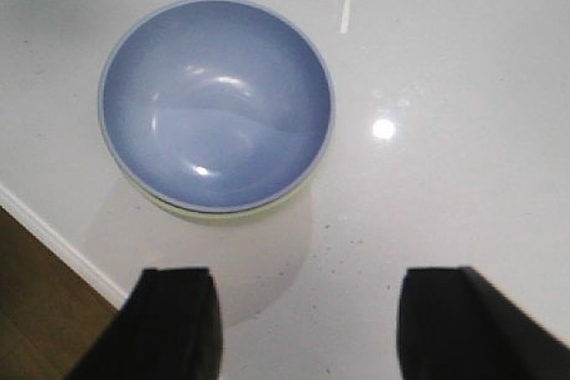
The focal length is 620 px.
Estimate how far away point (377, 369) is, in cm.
35.4
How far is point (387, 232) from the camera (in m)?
0.395
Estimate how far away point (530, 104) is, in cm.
44.7
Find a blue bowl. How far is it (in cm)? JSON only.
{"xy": [216, 107], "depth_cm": 40.9}
